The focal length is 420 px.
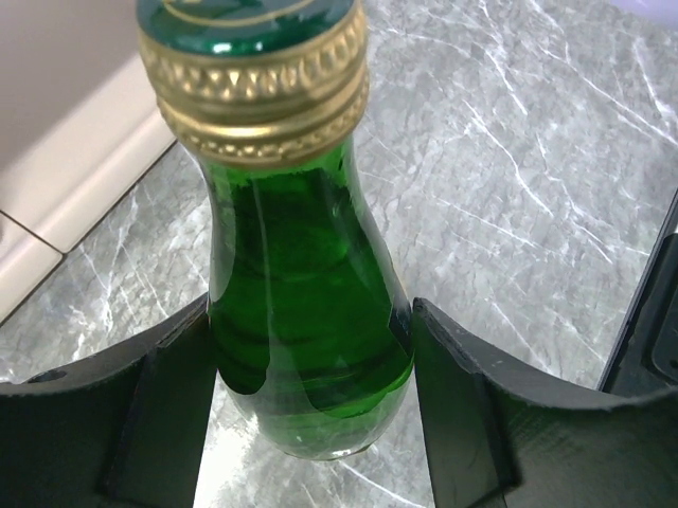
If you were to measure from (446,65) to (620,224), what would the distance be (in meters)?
0.21

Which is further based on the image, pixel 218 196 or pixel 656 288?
pixel 656 288

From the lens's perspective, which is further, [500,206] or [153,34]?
[500,206]

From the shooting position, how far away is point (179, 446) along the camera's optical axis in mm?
100

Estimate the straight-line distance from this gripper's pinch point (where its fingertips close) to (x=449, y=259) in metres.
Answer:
0.19

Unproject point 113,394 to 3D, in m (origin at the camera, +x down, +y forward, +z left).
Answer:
(0.024, 0.071, 0.039)

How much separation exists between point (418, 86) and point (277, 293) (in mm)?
339

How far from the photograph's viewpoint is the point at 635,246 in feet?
1.06

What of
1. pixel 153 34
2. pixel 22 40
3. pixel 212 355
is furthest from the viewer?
pixel 22 40

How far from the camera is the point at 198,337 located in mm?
112

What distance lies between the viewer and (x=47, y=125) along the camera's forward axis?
32.5cm

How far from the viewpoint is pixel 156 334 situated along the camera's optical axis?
0.333ft

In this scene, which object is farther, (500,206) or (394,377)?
(500,206)

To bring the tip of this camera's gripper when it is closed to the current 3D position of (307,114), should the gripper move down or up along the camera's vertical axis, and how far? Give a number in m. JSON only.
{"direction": "up", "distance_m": 0.042}

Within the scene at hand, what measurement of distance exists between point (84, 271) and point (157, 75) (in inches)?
11.32

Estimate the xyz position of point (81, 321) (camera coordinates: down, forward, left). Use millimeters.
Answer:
(46, 290, 181)

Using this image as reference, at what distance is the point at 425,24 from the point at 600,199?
0.24 metres

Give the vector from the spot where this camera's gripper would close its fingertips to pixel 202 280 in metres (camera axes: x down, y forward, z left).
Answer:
(0.000, 0.155, 0.093)

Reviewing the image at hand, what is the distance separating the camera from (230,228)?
0.09 metres

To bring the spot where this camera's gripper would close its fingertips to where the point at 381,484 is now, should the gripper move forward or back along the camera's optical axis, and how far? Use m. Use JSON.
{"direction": "forward", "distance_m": 0.106}

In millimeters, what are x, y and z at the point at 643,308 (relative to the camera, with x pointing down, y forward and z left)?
(38, 302, -226)

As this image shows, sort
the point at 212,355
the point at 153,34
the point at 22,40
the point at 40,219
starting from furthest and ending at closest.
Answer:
the point at 22,40 → the point at 40,219 → the point at 212,355 → the point at 153,34

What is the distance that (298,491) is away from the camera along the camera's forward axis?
25.3 centimetres

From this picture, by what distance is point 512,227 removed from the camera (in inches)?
12.87

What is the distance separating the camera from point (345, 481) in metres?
0.26

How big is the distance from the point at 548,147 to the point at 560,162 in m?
0.02
